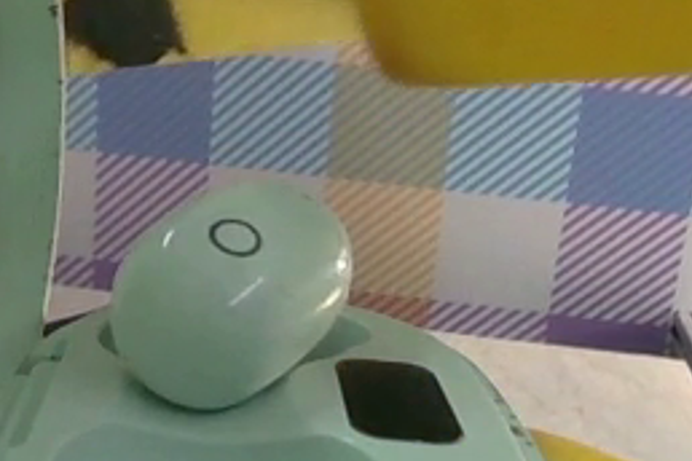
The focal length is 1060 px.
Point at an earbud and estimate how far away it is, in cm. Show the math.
Pixel: (234, 285)
Endpoints: (177, 213), (287, 371)
Apparent size = √((287 - 177)² + (371 - 213)²) = 193 px
Physical size ≈ 1.5 cm
Depth = focal length × physical size / apparent size = 1060 × 1.5 / 193 = 8.2 cm
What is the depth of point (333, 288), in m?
0.082
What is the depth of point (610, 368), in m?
0.689
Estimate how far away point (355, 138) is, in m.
0.776
